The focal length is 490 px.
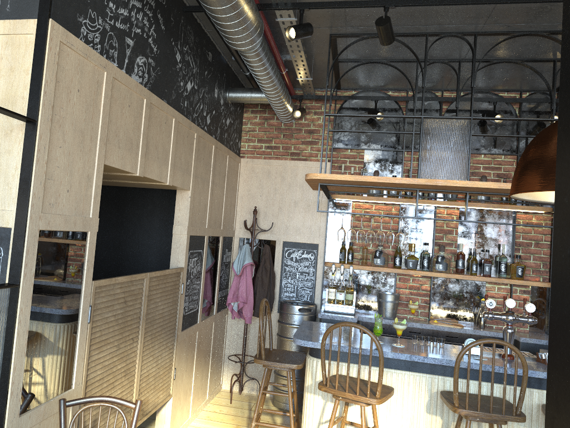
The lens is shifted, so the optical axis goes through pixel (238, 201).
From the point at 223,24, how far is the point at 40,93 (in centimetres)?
124

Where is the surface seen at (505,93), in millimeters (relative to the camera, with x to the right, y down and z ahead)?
(2678, -1076, 4919)

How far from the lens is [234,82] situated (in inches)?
198

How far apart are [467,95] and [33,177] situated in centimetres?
446

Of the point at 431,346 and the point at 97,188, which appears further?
the point at 431,346

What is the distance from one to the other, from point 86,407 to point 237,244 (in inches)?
131

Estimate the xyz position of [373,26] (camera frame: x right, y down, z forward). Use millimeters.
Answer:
(1010, -1313, 3688)

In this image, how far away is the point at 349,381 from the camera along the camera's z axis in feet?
11.0

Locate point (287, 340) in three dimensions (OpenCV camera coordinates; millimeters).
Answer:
(487, 1372, 4832)

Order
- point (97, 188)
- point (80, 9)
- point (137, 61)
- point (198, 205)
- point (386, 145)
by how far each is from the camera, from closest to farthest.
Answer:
1. point (80, 9)
2. point (97, 188)
3. point (137, 61)
4. point (198, 205)
5. point (386, 145)

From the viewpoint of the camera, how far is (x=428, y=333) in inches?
184

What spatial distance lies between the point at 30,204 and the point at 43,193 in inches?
4.1

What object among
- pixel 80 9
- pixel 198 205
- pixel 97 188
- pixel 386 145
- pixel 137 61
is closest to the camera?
pixel 80 9

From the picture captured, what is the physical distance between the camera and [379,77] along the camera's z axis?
4.82m

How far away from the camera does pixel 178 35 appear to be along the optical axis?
3472 mm

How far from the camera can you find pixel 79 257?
2384mm

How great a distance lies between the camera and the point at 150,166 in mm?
3120

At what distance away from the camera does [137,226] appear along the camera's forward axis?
5072mm

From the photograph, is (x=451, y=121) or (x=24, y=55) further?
(x=451, y=121)

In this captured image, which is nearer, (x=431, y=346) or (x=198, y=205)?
(x=431, y=346)

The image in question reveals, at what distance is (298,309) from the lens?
4947 mm

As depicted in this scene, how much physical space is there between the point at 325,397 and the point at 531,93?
11.7 feet

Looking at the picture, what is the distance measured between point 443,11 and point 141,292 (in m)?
2.78
